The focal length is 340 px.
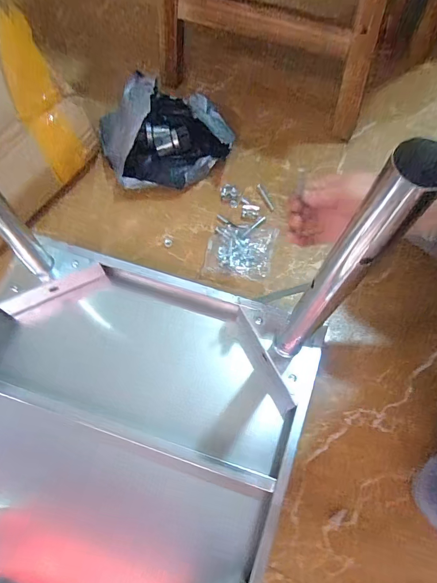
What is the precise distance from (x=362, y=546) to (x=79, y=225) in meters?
0.675

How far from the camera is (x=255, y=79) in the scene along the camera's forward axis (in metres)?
0.737

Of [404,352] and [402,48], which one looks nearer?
[404,352]

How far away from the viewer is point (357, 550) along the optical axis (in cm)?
38.4

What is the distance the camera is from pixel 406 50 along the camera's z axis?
2.886 ft

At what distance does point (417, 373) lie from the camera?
501 millimetres

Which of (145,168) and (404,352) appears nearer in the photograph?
(404,352)

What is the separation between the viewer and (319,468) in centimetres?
43.2

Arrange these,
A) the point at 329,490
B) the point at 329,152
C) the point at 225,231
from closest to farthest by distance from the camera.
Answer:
1. the point at 329,490
2. the point at 225,231
3. the point at 329,152

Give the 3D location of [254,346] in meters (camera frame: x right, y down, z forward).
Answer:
(0.053, 0.091, 0.506)

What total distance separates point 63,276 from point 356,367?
47.5cm

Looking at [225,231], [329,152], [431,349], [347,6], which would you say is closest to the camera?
[431,349]

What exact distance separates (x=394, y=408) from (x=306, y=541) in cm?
22.1

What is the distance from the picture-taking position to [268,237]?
597mm

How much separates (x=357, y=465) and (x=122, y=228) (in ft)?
1.789

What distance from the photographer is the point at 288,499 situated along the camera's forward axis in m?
0.410

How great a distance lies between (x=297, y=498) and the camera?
411mm

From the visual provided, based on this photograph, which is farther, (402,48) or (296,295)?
(402,48)

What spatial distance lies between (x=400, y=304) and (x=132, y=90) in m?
0.557

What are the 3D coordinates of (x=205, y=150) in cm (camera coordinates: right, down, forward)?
(-2.6, -23.8, 66.9)

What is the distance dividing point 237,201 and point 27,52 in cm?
39.0

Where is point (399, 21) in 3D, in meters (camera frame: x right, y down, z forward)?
(0.366, -0.527, 0.828)

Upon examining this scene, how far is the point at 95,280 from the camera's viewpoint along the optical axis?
22.23 inches
